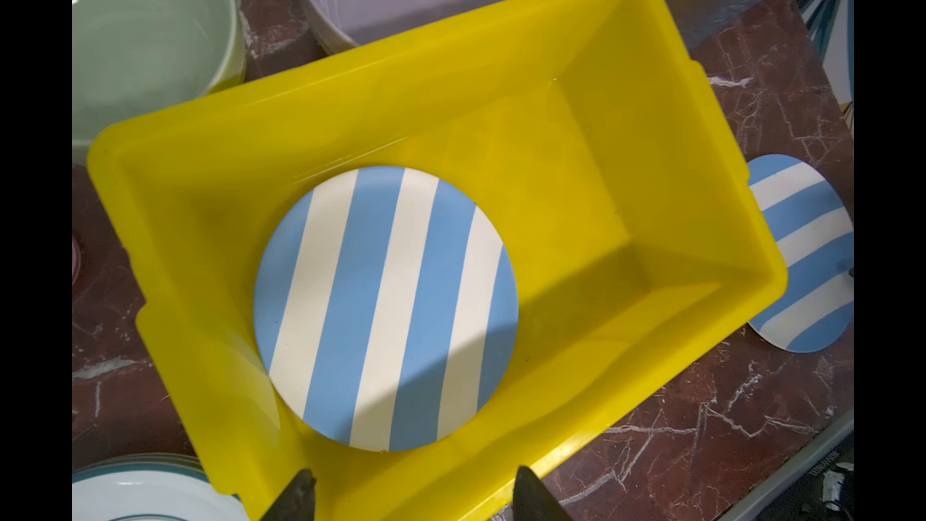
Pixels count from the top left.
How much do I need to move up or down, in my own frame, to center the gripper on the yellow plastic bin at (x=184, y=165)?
6.4 cm up
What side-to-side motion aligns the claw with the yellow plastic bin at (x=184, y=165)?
12.1 cm to the left
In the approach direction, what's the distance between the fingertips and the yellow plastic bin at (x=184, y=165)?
13.0 cm
